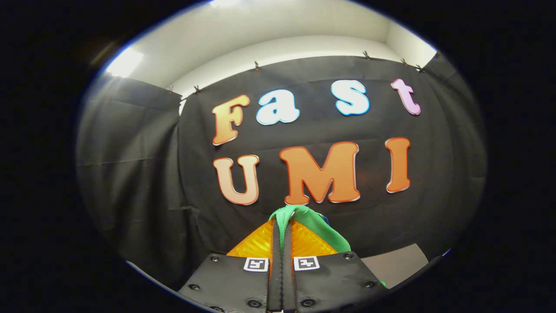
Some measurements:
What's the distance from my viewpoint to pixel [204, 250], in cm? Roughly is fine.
71 cm, roughly.
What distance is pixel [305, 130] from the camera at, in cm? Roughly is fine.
Approximately 65 cm.
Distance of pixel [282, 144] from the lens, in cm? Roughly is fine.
68 cm, roughly.
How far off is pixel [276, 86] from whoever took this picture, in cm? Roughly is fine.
71 cm.
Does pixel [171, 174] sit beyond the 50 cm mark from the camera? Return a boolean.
True
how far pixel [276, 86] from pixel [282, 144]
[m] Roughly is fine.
Straight line: 0.41 m.
